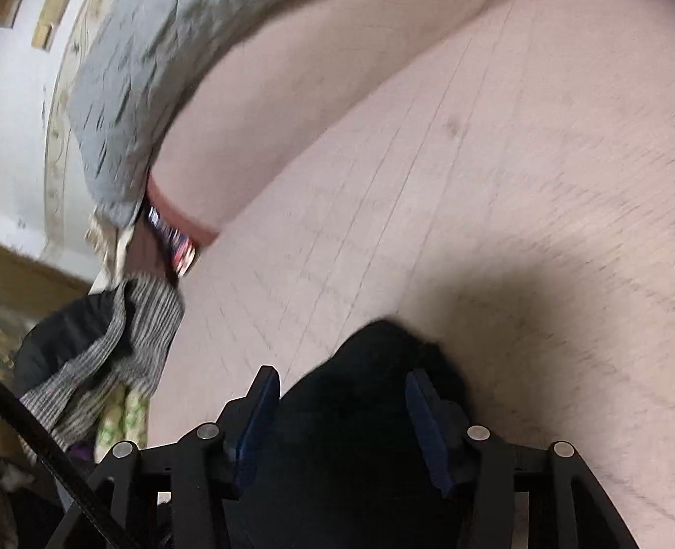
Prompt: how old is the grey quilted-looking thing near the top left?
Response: Can't tell its age from a photo.

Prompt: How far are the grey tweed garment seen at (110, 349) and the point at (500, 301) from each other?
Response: 69.1 cm

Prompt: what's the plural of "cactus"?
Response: Cacti or cactuses

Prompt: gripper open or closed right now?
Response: It's open, with a wide gap between the two fingers.

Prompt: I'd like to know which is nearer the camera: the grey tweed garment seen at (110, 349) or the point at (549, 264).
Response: The point at (549, 264)

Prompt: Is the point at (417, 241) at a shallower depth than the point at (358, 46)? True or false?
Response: True

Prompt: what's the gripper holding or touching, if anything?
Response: Black, cloth-like item between the fingers, maybe touching

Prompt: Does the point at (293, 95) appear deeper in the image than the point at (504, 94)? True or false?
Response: True

